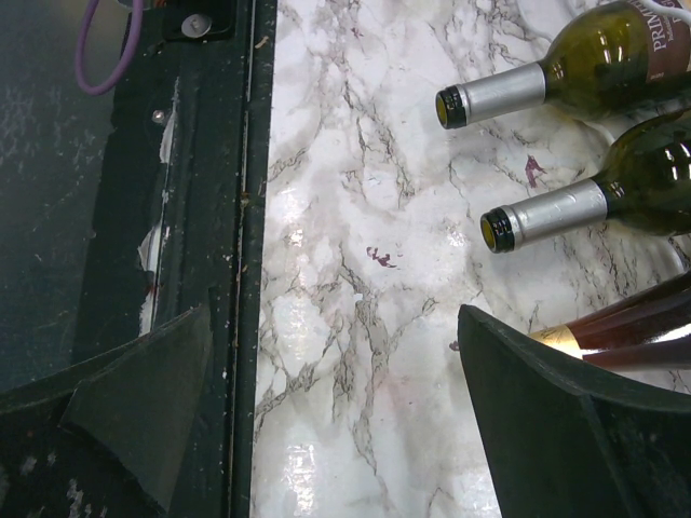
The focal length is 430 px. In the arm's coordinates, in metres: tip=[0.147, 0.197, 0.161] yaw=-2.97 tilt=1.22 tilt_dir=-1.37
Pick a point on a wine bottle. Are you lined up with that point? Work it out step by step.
Wine bottle: at (618, 59)
Spot straight below the gripper: (363, 364)
Error right in the picture ≈ 0.171 m
Error up in the picture ≈ 0.175 m
Picture right, in the arm's axes = (cos(yaw), sin(yaw)) = (cos(-2.97), sin(-2.97)) = (-0.985, -0.171)
Picture up, in the arm's axes = (-sin(yaw), cos(yaw)) = (0.171, -0.985)
Move = error right * picture right + error up * picture up = 0.171 * (-0.985, -0.171) + 0.175 * (0.171, -0.985) = (-0.139, -0.202) m
New position = tip + move = (0.147, 0.197) + (-0.139, -0.202) = (0.008, -0.005) m
Distance to move = sqrt((-0.139)^2 + (-0.202)^2) = 0.245 m
Lined up (within 0.02 m)? 0.245 >= 0.02, so no
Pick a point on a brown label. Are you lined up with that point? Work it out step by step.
Brown label: at (667, 32)
Spot straight below the gripper: (363, 364)
Error right in the picture ≈ 0.196 m
Error up in the picture ≈ 0.182 m
Picture right, in the arm's axes = (cos(yaw), sin(yaw)) = (cos(-2.97), sin(-2.97)) = (-0.985, -0.171)
Picture up, in the arm's axes = (-sin(yaw), cos(yaw)) = (0.171, -0.985)
Move = error right * picture right + error up * picture up = 0.196 * (-0.985, -0.171) + 0.182 * (0.171, -0.985) = (-0.162, -0.213) m
New position = tip + move = (0.147, 0.197) + (-0.162, -0.213) = (-0.015, -0.016) m
Distance to move = sqrt((-0.162)^2 + (-0.213)^2) = 0.268 m
Lined up (within 0.02 m)? 0.268 >= 0.02, so no
